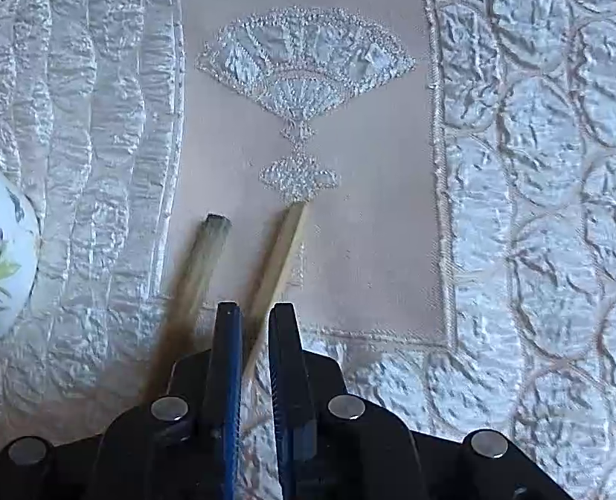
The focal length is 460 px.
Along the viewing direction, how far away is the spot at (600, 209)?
5.1 in

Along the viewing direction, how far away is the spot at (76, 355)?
6.0 in

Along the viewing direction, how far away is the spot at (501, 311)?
5.1 in

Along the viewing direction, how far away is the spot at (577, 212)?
5.1 in

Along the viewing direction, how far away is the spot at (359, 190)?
5.9 in

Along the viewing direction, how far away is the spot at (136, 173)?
6.7 in

